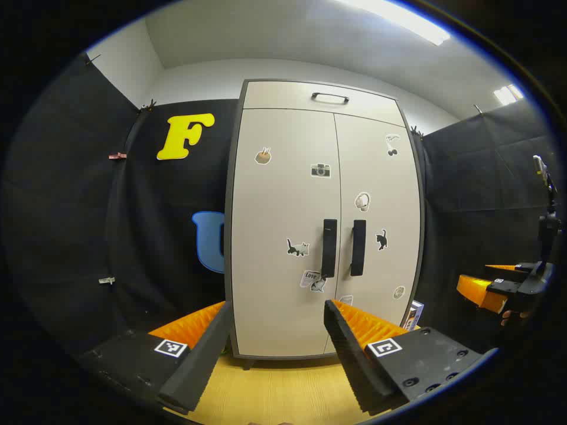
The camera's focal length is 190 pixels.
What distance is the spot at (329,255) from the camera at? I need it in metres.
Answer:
0.394 metres
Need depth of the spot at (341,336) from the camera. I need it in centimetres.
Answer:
9.2 centimetres
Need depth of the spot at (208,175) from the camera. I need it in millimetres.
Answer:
796 millimetres
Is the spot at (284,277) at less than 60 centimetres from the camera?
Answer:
yes
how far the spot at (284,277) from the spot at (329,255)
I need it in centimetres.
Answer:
12.1 centimetres
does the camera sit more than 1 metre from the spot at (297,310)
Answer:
no
